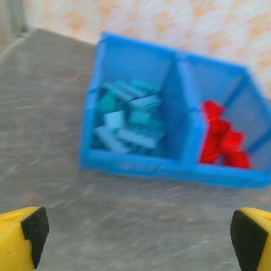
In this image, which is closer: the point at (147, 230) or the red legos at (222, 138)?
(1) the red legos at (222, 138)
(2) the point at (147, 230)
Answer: (2) the point at (147, 230)
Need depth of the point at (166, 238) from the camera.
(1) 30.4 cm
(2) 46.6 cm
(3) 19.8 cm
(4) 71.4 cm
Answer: (1) 30.4 cm
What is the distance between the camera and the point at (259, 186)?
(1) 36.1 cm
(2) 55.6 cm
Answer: (1) 36.1 cm
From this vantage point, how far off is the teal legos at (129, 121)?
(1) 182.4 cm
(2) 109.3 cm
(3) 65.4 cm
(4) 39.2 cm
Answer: (4) 39.2 cm
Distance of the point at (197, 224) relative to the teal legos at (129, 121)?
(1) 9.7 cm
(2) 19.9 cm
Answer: (2) 19.9 cm
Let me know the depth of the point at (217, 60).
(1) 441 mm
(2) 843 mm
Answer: (1) 441 mm
